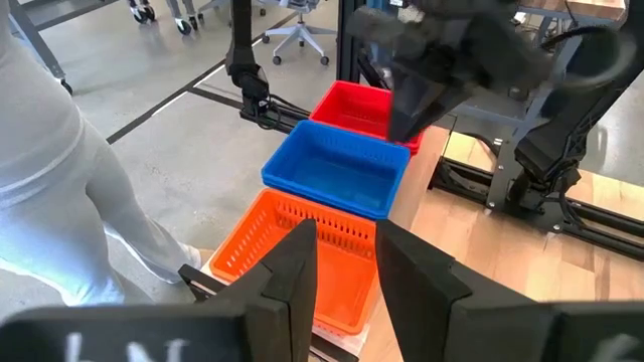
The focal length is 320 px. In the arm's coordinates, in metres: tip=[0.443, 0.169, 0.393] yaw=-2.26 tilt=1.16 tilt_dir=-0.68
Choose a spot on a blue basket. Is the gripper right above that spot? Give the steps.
Blue basket: at (332, 165)
Going straight down, the gripper lands: below the image
Gap right in the image ≈ 0.001 m
Gap up in the image ≈ 0.276 m
Image right, in the arm's axes = (cos(yaw), sin(yaw)) = (cos(-2.26), sin(-2.26)) = (-0.636, -0.772)
Image up, in the arm's axes = (-sin(yaw), cos(yaw)) = (0.772, -0.636)
Move = gap right * image right + gap up * image up = 0.001 * (-0.636, -0.772) + 0.276 * (0.772, -0.636) = (0.212, -0.176) m
Goal = tip + move = (0.443, 0.169) + (0.212, -0.176) = (0.655, -0.007) m
Distance to move = sqrt(0.212^2 + (-0.176)^2) = 0.276 m
Lined up (within 0.02 m)? 0.276 >= 0.02, so no
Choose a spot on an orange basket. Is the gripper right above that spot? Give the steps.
Orange basket: at (347, 272)
Going straight down, the gripper lands: below the image
Gap right in the image ≈ 0.014 m
Gap up in the image ≈ 0.119 m
Image right, in the arm's axes = (cos(yaw), sin(yaw)) = (cos(-2.26), sin(-2.26)) = (-0.636, -0.772)
Image up, in the arm's axes = (-sin(yaw), cos(yaw)) = (0.772, -0.636)
Move = gap right * image right + gap up * image up = 0.014 * (-0.636, -0.772) + 0.119 * (0.772, -0.636) = (0.083, -0.086) m
Goal = tip + move = (0.443, 0.169) + (0.083, -0.086) = (0.526, 0.083) m
Distance to move = sqrt(0.083^2 + (-0.086)^2) = 0.120 m
Lined up (within 0.02 m)? 0.120 >= 0.02, so no
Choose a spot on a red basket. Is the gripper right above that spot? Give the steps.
Red basket: at (354, 107)
Going straight down, the gripper lands: below the image
Gap right in the image ≈ 0.040 m
Gap up in the image ≈ 0.389 m
Image right, in the arm's axes = (cos(yaw), sin(yaw)) = (cos(-2.26), sin(-2.26)) = (-0.636, -0.772)
Image up, in the arm's axes = (-sin(yaw), cos(yaw)) = (0.772, -0.636)
Move = gap right * image right + gap up * image up = 0.040 * (-0.636, -0.772) + 0.389 * (0.772, -0.636) = (0.275, -0.278) m
Goal = tip + move = (0.443, 0.169) + (0.275, -0.278) = (0.718, -0.109) m
Distance to move = sqrt(0.275^2 + (-0.278)^2) = 0.391 m
Lined up (within 0.02 m)? 0.391 >= 0.02, so no
